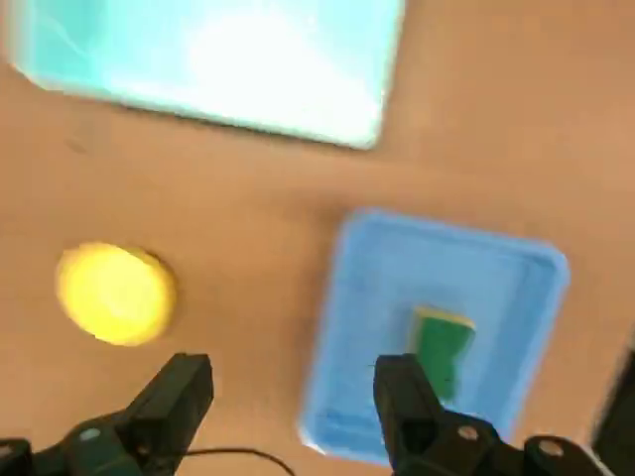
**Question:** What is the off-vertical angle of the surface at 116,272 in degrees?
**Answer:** 89°

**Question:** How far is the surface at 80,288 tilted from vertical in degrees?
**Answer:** 33°

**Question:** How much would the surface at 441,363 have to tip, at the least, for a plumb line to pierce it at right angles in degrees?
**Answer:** 11°

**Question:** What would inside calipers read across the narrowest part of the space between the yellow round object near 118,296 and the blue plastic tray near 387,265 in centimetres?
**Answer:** 18.1cm

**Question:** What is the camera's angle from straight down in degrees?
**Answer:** 14°

